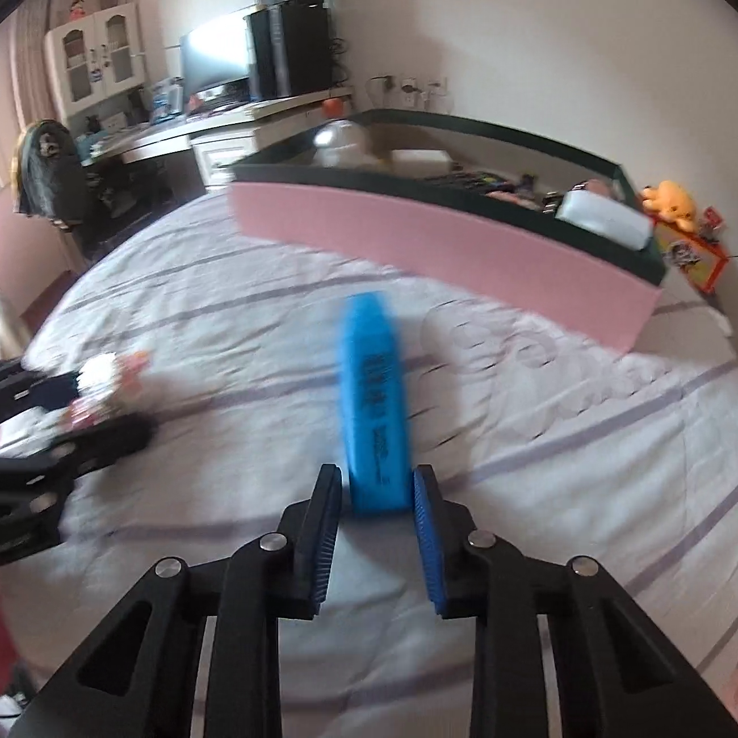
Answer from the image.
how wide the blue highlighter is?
about 2.4 centimeters
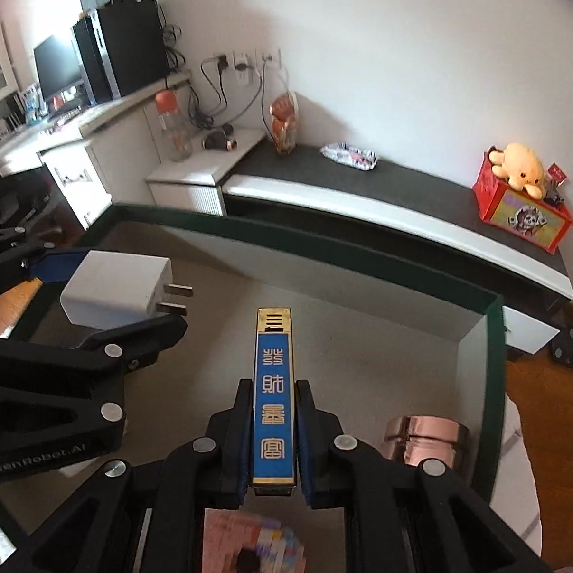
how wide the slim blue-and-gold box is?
about 1.4 centimeters
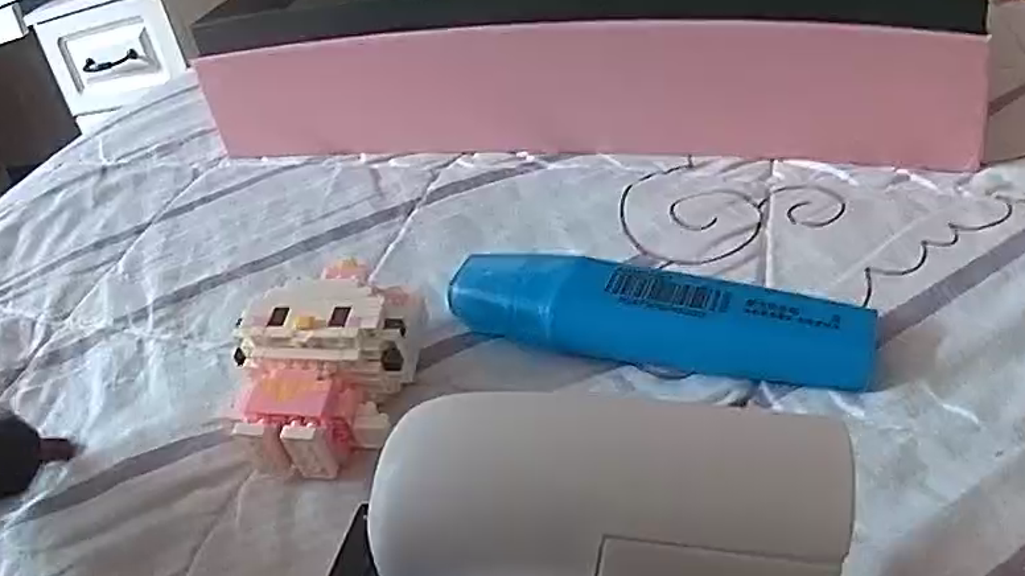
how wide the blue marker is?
about 2.4 centimeters
